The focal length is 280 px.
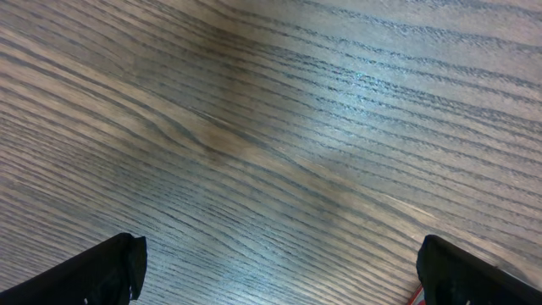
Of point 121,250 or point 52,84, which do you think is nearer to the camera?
point 121,250

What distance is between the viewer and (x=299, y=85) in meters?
0.131

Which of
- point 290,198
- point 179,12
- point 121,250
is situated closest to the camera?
point 121,250

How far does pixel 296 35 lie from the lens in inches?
4.98

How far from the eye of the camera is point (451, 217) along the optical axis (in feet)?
0.484

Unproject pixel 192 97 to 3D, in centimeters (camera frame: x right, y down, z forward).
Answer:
(-3.8, -2.7, 13.2)

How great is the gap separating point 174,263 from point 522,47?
0.207 metres

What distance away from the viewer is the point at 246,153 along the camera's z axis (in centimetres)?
13.9

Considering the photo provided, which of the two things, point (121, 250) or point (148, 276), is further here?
point (148, 276)

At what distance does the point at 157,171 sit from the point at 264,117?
0.062 metres

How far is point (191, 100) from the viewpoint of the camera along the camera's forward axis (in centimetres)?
13.2

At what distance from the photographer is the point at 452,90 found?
0.133m

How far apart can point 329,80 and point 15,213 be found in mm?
177

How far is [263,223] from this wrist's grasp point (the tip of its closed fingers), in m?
0.052

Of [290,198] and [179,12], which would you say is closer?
[179,12]

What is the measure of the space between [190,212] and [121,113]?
0.060 m

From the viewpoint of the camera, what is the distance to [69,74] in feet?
0.425

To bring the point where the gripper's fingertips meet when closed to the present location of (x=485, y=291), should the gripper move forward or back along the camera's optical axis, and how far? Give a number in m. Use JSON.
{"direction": "back", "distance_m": 0.030}

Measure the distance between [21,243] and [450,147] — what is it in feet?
0.766

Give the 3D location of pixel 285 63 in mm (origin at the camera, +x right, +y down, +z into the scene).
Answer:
(6, -42, 129)

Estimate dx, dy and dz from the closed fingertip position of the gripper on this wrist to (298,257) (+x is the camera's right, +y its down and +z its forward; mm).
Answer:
(16, 24, 57)

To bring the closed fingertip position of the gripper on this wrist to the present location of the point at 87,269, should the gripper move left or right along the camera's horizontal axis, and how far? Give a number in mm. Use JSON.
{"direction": "left", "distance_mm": 47}

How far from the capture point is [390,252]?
0.152 m

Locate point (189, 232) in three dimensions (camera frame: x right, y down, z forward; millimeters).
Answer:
(-45, 43, 148)

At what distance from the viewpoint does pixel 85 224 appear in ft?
0.480

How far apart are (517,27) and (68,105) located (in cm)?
21.6

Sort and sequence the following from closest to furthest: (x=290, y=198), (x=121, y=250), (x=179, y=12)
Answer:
(x=121, y=250) < (x=179, y=12) < (x=290, y=198)
